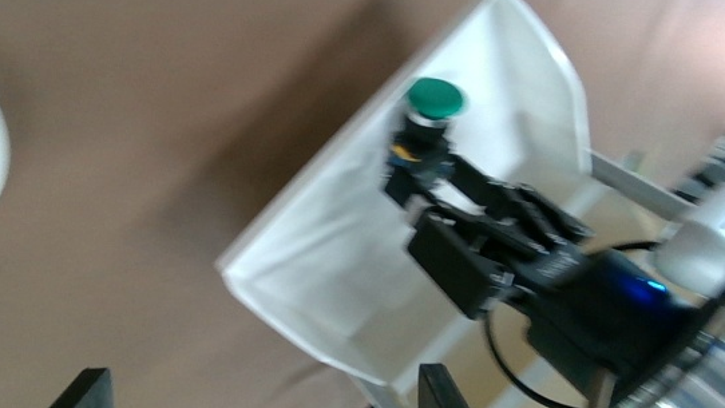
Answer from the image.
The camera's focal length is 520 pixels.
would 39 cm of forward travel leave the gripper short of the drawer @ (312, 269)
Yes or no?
no
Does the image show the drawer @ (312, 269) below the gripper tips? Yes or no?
no
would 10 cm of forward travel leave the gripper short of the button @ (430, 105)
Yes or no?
yes
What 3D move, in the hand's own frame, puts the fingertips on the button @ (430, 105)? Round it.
right 9 cm; up 10 cm; forward 17 cm
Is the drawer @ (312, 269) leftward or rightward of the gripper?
right
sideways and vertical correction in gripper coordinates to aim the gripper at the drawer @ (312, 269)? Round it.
right 2 cm; down 3 cm
